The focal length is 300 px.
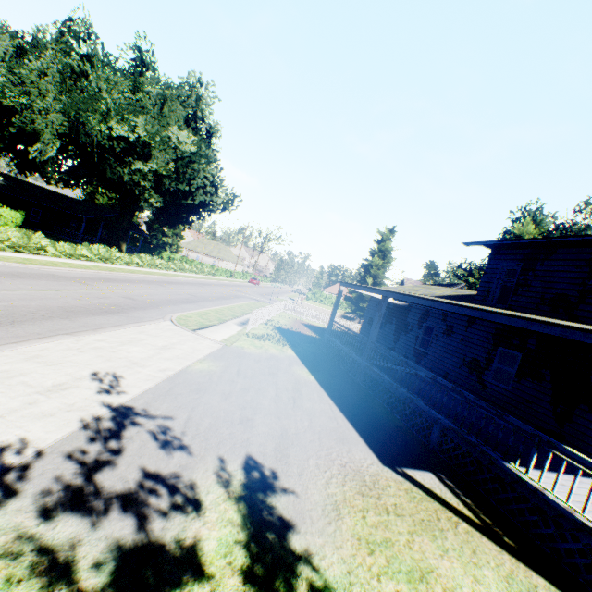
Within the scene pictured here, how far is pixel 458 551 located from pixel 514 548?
59.5 inches

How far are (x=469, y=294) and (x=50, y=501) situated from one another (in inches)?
856

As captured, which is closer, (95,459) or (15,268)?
(95,459)

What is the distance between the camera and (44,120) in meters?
25.3

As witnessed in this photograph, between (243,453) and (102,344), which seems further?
(102,344)

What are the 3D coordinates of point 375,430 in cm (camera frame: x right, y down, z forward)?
(239, 406, 893)

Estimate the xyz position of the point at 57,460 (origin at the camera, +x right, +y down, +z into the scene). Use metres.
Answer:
(-3.55, 2.45, 4.41)

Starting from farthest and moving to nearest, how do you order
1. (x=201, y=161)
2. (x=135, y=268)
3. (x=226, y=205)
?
1. (x=226, y=205)
2. (x=201, y=161)
3. (x=135, y=268)

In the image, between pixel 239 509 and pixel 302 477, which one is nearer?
pixel 239 509

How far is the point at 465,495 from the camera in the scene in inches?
271

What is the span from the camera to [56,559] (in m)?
3.16

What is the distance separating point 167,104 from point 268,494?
37520 mm

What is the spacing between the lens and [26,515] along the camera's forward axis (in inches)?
138

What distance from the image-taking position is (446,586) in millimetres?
4293

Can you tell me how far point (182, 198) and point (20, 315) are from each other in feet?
91.5

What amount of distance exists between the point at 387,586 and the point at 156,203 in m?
36.6

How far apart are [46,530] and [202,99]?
44.0 m

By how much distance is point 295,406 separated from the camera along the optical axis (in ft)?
29.2

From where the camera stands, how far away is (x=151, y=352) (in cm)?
945

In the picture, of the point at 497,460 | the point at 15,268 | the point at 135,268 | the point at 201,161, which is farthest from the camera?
the point at 201,161

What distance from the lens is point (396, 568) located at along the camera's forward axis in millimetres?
4348

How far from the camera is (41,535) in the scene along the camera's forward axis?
3.35 metres

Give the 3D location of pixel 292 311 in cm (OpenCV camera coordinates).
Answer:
(-39, 182, 3522)
